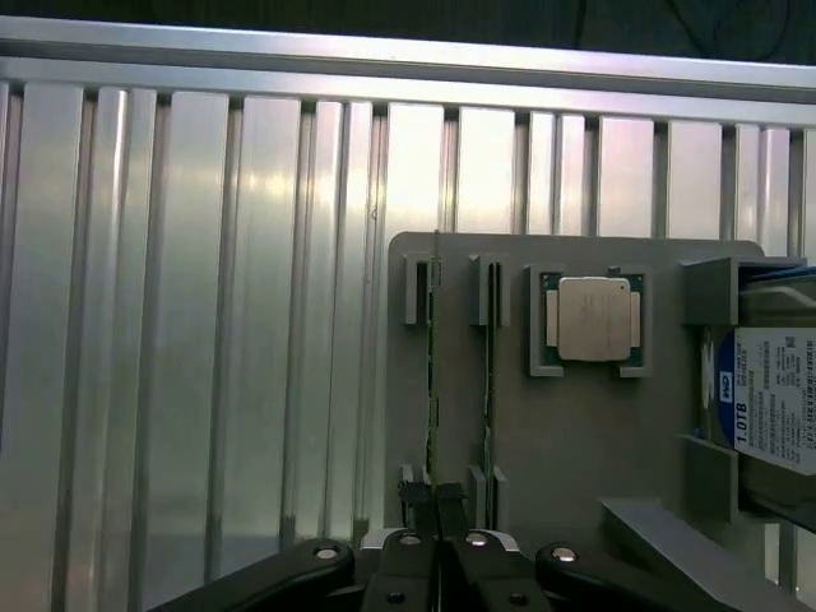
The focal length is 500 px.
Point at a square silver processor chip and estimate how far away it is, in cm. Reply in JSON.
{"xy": [594, 319], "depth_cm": 25.7}
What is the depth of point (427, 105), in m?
0.280
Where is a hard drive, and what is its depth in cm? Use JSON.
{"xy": [773, 408], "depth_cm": 21.6}
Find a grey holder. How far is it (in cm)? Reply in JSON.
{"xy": [573, 445], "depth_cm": 26.8}
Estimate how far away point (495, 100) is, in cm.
28.0
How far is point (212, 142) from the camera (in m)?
0.274
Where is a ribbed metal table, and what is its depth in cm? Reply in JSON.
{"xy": [193, 319], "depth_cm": 27.0}
